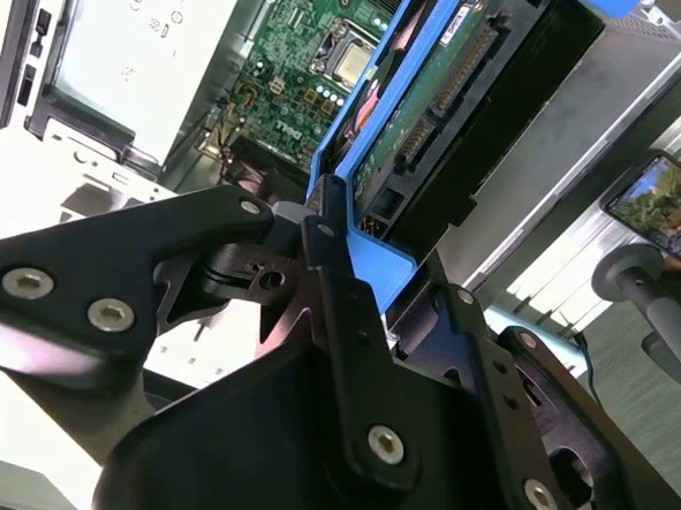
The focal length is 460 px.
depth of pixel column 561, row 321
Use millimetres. 588 mm
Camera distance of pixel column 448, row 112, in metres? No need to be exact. 0.12 m
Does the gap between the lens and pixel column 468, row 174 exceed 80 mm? yes
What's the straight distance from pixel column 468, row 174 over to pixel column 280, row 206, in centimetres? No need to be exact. 5 cm
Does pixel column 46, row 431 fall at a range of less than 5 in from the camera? yes
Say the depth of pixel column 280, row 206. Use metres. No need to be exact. 0.13 m
